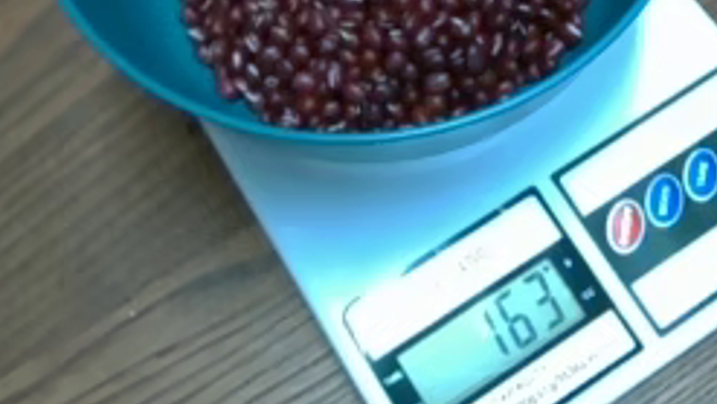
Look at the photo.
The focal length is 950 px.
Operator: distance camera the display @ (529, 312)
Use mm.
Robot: ~270 millimetres
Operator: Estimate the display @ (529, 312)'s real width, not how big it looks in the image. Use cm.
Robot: ~2.0 centimetres
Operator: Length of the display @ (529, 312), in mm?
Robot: ~51 millimetres
